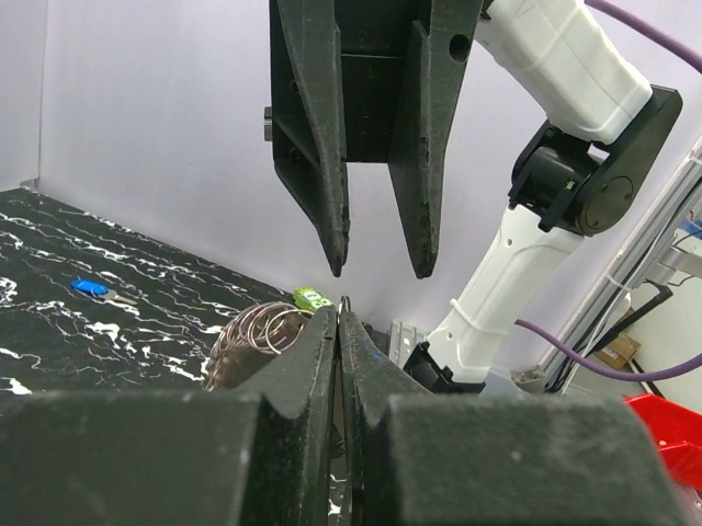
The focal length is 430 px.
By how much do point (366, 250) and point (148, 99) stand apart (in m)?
0.459

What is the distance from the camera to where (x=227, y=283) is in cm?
75.0

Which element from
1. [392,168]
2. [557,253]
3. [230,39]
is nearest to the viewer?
[392,168]

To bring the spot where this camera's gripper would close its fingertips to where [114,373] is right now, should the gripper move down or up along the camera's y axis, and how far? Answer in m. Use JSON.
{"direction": "down", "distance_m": 0.107}

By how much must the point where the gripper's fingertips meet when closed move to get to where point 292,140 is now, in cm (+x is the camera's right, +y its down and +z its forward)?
(-1.9, -7.0, 2.6)

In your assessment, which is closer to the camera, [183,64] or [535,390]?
[183,64]

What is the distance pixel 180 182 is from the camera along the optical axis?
2.561 feet

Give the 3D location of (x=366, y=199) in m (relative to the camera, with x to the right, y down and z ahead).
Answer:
(0.041, -0.114, 0.738)

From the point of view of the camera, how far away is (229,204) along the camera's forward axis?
78.3 centimetres

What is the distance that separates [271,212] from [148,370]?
0.358 meters

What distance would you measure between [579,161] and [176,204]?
672mm

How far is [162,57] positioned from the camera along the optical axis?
70.3cm

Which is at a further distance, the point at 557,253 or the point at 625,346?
the point at 625,346

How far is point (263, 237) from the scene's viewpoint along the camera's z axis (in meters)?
0.797

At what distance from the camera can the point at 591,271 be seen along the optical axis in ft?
2.376

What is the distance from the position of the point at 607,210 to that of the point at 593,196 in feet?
0.088

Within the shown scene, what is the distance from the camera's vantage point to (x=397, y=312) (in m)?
0.819

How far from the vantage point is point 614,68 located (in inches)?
12.55

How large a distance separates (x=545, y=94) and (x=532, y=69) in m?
0.032

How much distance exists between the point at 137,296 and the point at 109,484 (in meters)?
0.667

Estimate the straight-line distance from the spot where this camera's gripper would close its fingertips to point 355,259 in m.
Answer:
0.639

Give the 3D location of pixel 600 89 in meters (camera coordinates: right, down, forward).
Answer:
(0.198, -0.136, 0.325)

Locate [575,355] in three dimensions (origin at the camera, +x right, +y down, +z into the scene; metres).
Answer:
(0.232, 0.089, 0.425)

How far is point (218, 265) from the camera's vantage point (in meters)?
0.788

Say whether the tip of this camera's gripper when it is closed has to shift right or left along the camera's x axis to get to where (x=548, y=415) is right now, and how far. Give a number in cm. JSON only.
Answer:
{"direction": "right", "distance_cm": 1.8}

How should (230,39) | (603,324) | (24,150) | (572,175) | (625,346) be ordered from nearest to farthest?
(572,175) < (230,39) < (603,324) < (24,150) < (625,346)

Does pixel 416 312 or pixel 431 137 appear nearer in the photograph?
pixel 431 137
